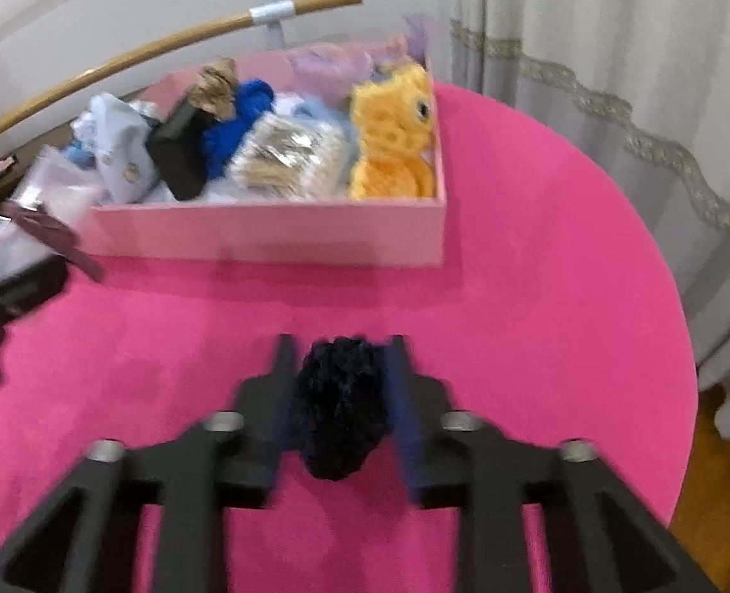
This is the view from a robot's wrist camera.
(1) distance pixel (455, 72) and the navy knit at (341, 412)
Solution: ~1.44 m
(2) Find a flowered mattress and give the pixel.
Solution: Not in the image
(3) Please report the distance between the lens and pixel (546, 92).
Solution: ~0.90 m
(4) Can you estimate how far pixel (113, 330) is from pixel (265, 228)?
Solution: ~0.10 m
